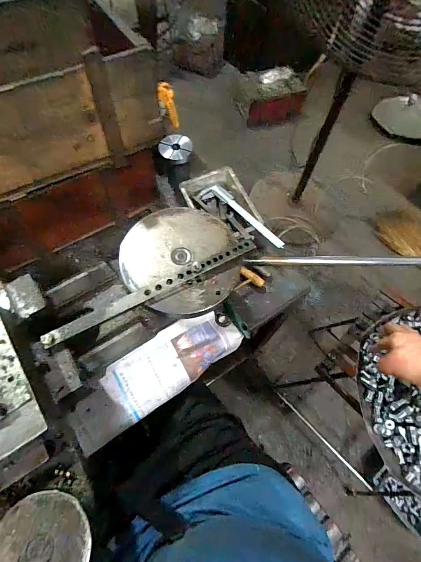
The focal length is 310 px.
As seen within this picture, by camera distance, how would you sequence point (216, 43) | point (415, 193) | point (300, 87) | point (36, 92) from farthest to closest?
point (216, 43), point (300, 87), point (415, 193), point (36, 92)

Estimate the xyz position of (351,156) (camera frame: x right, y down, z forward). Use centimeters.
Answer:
(104.6, -92.0, 230.8)

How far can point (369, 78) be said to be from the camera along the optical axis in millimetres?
2059

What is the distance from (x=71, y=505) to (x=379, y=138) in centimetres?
256.6

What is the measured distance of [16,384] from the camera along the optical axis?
0.35m

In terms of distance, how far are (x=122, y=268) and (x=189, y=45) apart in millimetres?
2314

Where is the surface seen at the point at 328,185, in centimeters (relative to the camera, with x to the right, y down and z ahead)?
(63.5, -51.4, 168.3)

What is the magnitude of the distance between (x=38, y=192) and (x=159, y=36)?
2.11 m

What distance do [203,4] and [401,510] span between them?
2.84 meters

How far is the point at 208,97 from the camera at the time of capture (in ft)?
7.62

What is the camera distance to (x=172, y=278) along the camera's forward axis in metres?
0.47

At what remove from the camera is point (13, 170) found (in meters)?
0.47

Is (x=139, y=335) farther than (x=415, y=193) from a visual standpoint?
No

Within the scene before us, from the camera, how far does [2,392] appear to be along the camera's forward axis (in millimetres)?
347

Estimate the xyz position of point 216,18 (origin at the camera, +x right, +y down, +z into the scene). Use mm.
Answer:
(41, -1777, 2110)

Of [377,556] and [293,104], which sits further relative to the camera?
[293,104]

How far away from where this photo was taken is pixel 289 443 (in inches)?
45.10

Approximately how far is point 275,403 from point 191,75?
2.25 meters

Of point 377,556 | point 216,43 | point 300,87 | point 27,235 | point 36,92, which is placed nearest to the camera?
point 36,92

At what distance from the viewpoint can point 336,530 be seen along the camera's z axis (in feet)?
1.82

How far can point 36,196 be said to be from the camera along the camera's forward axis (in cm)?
52.8

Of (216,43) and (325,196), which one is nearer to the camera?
(325,196)

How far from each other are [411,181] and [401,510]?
5.052ft
